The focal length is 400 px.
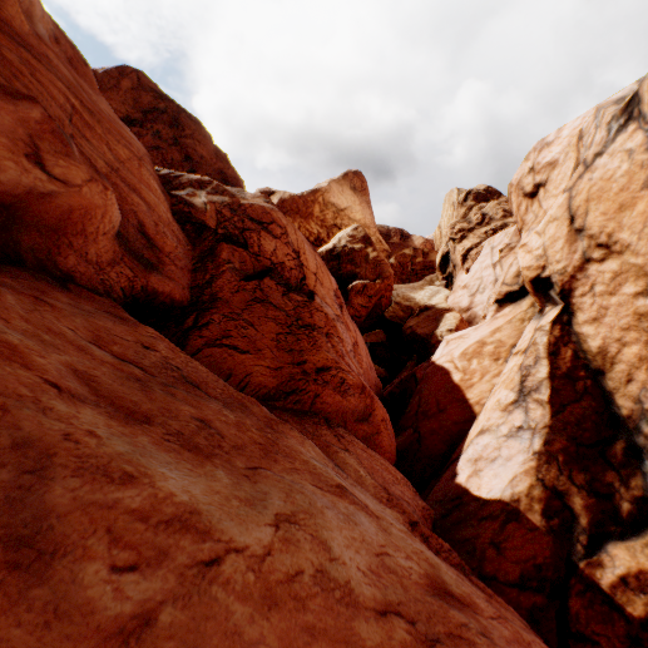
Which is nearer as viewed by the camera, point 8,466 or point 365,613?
point 8,466

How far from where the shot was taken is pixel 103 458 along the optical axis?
4775mm

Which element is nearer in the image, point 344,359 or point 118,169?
point 118,169

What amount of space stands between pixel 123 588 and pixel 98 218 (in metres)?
10.3

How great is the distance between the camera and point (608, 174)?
1255cm

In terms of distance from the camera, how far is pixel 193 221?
62.1 feet

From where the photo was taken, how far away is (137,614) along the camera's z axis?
11.7ft

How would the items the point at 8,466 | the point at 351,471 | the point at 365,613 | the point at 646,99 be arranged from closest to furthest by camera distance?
the point at 8,466 → the point at 365,613 → the point at 351,471 → the point at 646,99

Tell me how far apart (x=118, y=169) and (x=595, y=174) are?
17.0 m

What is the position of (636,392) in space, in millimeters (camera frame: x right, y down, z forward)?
(9794, 2155, 11840)

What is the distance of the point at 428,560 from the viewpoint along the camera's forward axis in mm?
7170

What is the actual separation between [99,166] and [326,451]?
12.4 metres

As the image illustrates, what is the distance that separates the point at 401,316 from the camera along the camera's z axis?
46492mm

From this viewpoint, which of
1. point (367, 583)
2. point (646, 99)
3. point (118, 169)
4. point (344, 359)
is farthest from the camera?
point (344, 359)

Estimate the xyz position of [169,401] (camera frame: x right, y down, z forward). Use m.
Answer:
(-2.58, 1.31, 7.05)

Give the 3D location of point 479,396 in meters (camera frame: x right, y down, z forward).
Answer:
(7.10, 3.29, 17.73)

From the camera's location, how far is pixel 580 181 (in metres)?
13.7

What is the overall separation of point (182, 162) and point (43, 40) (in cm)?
1801

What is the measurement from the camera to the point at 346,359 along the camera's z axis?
1837 cm

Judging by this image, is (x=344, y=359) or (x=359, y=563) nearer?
(x=359, y=563)

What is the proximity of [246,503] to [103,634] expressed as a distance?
85.7 inches

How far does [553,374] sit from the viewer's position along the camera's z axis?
13389 mm

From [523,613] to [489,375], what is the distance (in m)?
10.0
